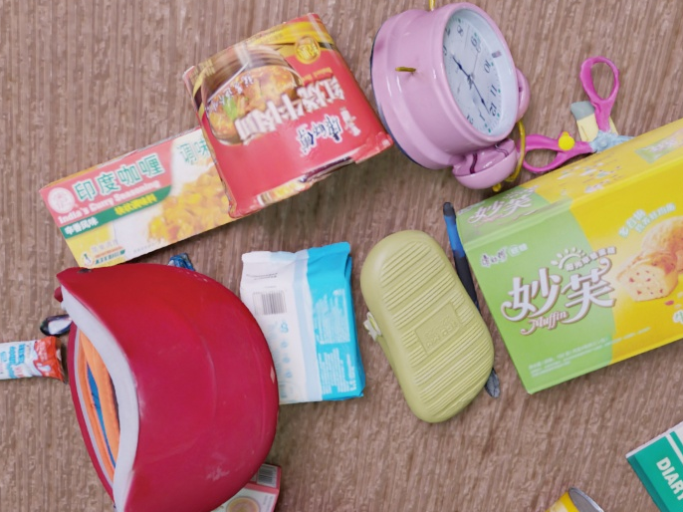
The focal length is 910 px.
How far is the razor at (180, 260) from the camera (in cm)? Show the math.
Edges: (41, 333), (190, 259)
True span across the view ≈ 14.0 cm
Apparent span = √((190 − 41)² + (333 − 259)²) = 166 px
Distance = focal length × true span ÷ apparent span = 910 × 14.0 ÷ 166 = 76.7 cm
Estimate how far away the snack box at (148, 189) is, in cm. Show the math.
Edges: (60, 232), (218, 172)
True span across the view ≈ 13.5 cm
Apparent span = √((218 − 60)² + (232 − 172)²) = 169 px
Distance = focal length × true span ÷ apparent span = 910 × 13.5 ÷ 169 = 72.7 cm
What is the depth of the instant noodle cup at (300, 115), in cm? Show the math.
Edges: (207, 145), (354, 75)
True span across the view ≈ 11.9 cm
Apparent span = √((354 − 207)² + (145 − 75)²) = 163 px
Distance = focal length × true span ÷ apparent span = 910 × 11.9 ÷ 163 = 66.4 cm
